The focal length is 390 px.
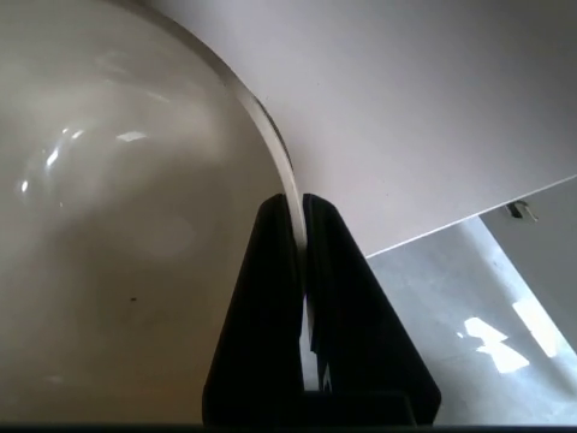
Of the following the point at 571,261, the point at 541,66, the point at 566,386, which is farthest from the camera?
the point at 566,386

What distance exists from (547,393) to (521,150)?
0.540m

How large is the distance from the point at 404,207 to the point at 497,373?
0.509 m

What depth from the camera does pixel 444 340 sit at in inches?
23.29

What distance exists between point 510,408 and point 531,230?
34.3 cm

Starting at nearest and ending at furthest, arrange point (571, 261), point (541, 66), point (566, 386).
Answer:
point (541, 66)
point (571, 261)
point (566, 386)

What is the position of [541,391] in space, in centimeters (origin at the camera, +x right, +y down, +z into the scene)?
(35.7, 24.8, 57.4)

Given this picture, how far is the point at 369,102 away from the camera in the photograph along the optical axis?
0.637 feet

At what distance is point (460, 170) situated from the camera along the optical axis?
19.4 cm

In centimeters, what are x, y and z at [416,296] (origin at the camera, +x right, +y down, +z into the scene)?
(18.9, 11.9, 59.5)

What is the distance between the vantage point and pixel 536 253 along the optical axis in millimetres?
398

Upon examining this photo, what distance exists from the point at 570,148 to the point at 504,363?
49.6cm

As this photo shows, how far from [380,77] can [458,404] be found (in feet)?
1.861

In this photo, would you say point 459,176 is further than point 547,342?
No

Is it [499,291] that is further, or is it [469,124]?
[499,291]

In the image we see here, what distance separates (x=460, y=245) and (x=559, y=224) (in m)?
0.267

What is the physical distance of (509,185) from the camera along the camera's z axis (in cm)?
19.3

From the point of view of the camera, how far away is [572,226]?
0.307 metres

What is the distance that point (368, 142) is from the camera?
0.197 meters

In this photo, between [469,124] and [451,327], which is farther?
[451,327]

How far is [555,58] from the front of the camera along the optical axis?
18.1 centimetres

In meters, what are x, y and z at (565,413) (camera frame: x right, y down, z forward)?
(0.387, 0.276, 0.569)

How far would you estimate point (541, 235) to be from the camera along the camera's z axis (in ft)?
1.205
